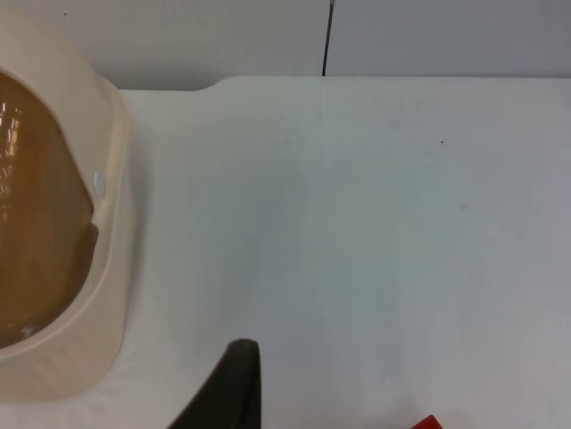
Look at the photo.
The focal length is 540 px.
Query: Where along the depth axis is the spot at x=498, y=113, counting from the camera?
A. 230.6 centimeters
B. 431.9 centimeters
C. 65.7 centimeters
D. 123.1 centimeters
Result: C
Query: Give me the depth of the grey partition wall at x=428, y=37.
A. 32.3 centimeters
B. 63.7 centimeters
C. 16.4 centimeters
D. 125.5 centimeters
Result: B
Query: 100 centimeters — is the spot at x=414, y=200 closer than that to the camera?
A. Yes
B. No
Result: A
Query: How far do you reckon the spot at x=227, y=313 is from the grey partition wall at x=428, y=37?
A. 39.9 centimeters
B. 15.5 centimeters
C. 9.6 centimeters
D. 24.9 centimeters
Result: A
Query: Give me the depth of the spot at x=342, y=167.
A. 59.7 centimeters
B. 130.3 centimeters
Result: A
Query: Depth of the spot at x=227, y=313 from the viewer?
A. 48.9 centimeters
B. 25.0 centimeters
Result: A
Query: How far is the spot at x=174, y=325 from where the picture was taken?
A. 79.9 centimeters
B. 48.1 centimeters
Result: B
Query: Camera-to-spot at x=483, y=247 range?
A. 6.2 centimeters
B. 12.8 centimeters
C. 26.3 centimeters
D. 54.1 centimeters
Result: D
